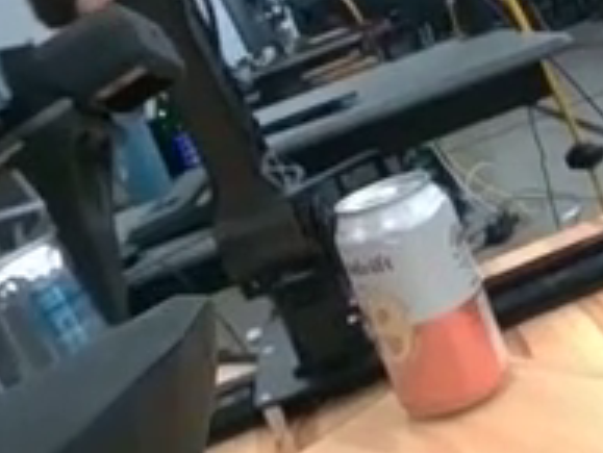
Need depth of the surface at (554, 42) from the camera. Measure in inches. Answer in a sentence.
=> From the viewpoint of this photo, the surface at (554, 42) is 45.2 in away.
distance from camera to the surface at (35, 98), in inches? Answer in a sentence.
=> The camera sees the surface at (35, 98) at a depth of 15.8 in.
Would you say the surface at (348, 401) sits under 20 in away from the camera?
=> no
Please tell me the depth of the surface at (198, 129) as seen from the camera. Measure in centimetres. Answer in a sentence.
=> The z-distance from the camera to the surface at (198, 129) is 71.0 cm.
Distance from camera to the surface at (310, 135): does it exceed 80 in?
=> no
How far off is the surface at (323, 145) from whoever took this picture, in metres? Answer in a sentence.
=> The z-distance from the camera to the surface at (323, 145) is 1.127 m.
